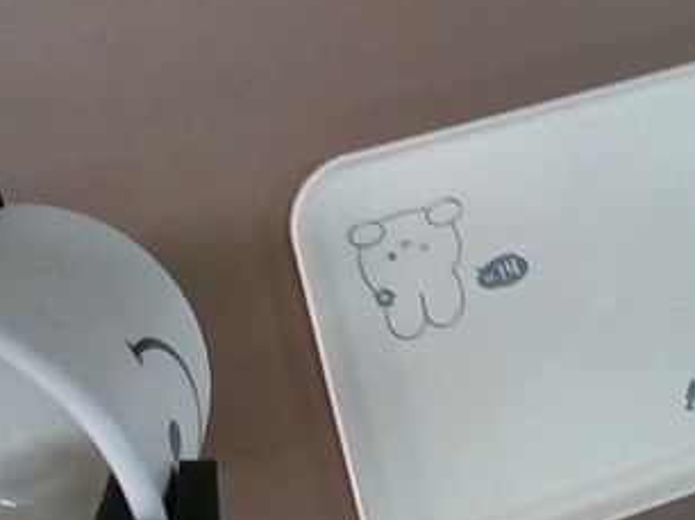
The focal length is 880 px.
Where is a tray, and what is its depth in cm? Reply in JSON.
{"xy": [591, 305], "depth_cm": 45.0}
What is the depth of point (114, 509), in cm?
14.0
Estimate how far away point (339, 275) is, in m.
0.42
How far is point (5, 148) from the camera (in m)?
0.39
